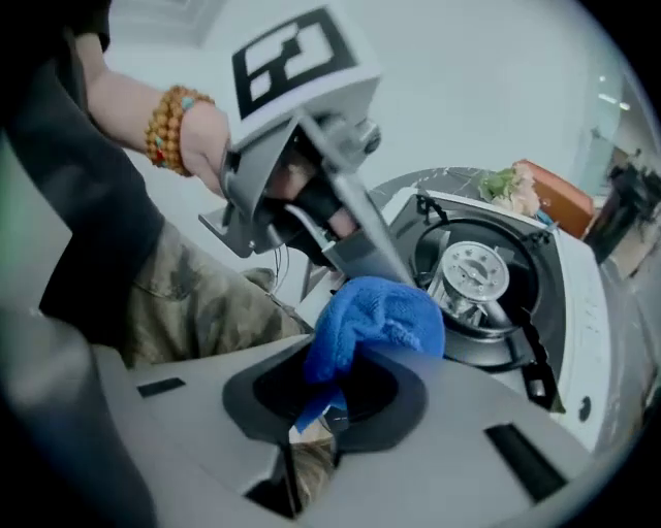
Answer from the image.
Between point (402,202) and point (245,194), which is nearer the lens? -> point (245,194)
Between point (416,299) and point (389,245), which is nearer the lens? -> point (416,299)
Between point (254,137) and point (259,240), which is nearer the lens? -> point (254,137)
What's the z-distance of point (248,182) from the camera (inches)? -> 3.4 inches
